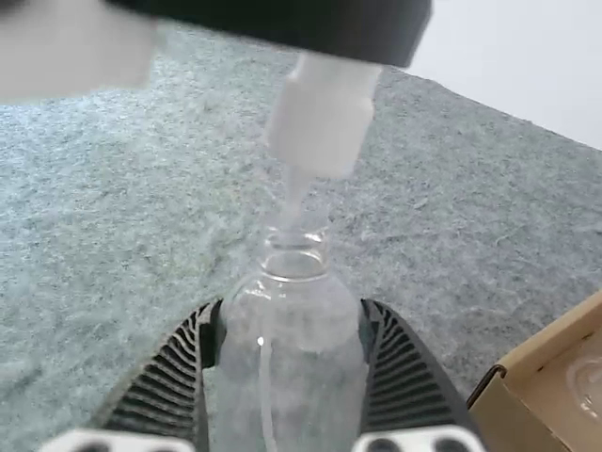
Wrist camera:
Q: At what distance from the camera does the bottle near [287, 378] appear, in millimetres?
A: 121 mm
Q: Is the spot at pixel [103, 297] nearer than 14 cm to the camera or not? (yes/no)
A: no
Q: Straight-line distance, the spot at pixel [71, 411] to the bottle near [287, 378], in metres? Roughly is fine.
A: 0.15 m
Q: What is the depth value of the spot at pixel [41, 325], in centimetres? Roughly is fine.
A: 24 cm
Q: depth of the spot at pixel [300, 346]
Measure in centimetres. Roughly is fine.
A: 12 cm
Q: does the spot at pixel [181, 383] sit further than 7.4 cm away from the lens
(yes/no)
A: yes
